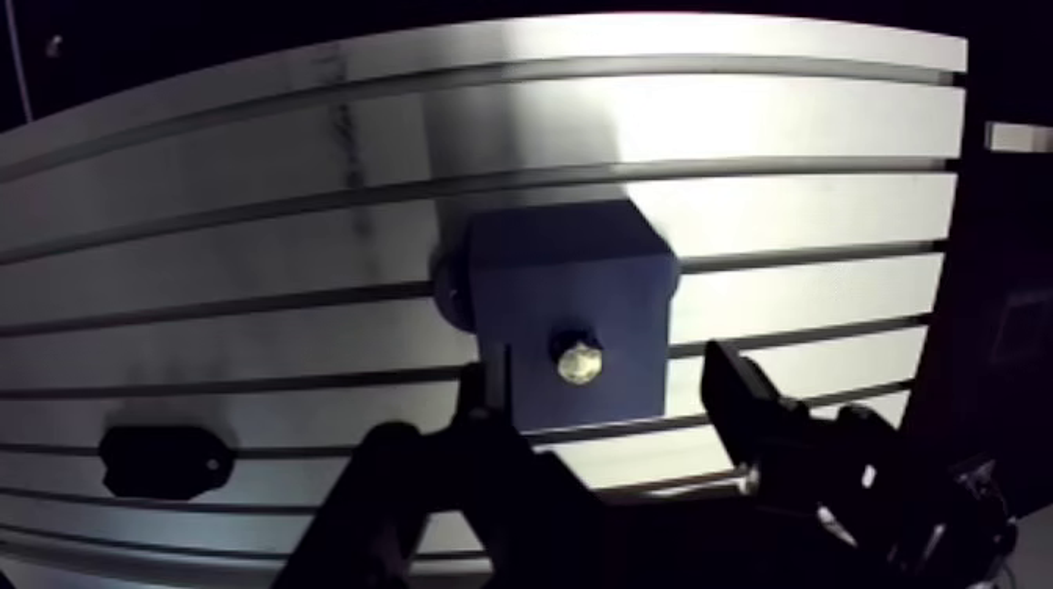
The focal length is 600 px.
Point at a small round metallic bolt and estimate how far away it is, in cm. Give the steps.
Position in the image: (578, 365)
Edge pixels: (558, 363), (600, 363)
Size in pixels = 600 - 558 = 42 px
Actual size ≈ 1.6 cm
Distance = focal length × actual size / size in pixels = 600 × 1.6 / 42 = 22.9 cm
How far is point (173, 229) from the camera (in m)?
0.280
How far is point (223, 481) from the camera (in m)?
0.338
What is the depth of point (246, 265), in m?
0.285
